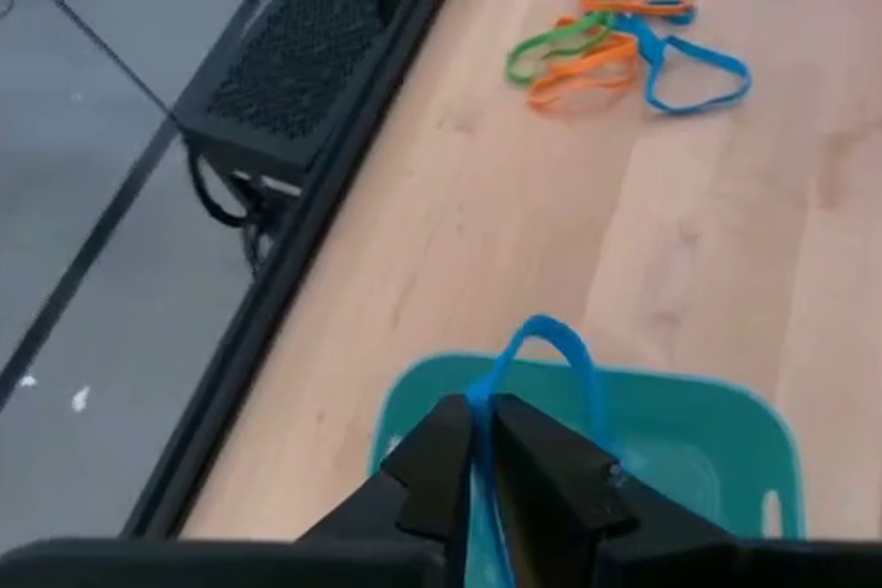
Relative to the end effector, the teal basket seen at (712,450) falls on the right.
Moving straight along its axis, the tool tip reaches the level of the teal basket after 12.1 cm.
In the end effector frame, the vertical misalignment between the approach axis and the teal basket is 8.0 cm down.
